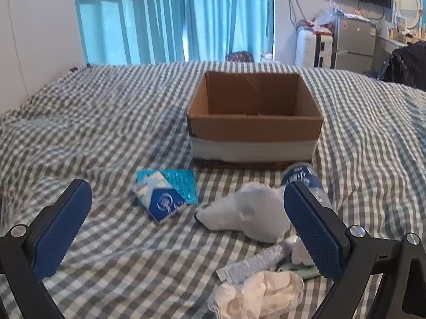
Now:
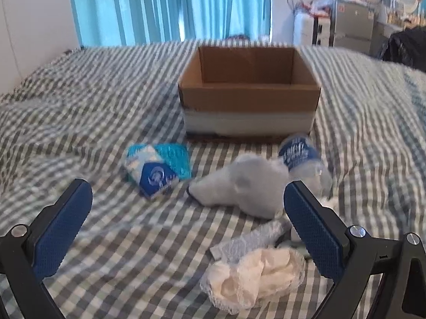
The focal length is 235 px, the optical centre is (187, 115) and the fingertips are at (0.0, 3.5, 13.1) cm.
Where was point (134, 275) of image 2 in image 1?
[146, 296]
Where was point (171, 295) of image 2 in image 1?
[180, 314]
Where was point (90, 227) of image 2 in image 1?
[102, 250]
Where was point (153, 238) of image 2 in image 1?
[163, 262]
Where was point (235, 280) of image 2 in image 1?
[240, 300]
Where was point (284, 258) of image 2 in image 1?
[285, 280]
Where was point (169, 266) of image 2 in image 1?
[178, 287]
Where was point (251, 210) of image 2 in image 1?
[255, 235]
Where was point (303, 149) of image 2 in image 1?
[305, 177]
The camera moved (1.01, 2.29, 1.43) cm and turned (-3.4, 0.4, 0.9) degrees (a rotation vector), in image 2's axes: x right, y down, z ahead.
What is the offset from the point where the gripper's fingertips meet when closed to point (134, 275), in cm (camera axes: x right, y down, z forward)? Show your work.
In image 1: (146, 296)
Lens distortion: large, but it has little effect on this depth
With the camera's turn undone = (146, 296) rotated by (3.4, -0.4, -0.9) degrees = (149, 276)
Parallax in x = 149 - 134 = 15 px
Pixels from centre = 149 - 187 = -38 px
Depth = (focal length * move right - pixels from centre * move ahead) / parallax = (235 * 1.01 - (-38) * 1.43) / 15 = (237.35 - (-54.34)) / 15 = 291.69 / 15 = 19.4 cm
Right of the camera ~ -5.3 cm
Down from the camera ~ 16.4 cm
From the fingertips = (right, down, depth) - fingertips = (-5.3, 16.4, 19.4) - (0.0, 3.5, 13.1) = (-5.3, 12.9, 6.3) cm
Would closing now pinch that exact spot? no
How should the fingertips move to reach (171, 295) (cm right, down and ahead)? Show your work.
In image 1: (180, 314)
Lens distortion: too large to triangulate
Depth ~ 17.9 cm
Right of the camera ~ -1.5 cm
Down from the camera ~ 17.7 cm
From the fingertips = (right, down, depth) - fingertips = (-1.5, 17.7, 17.9) - (0.0, 3.5, 13.1) = (-1.5, 14.2, 4.8) cm
Would closing now pinch that exact spot? no
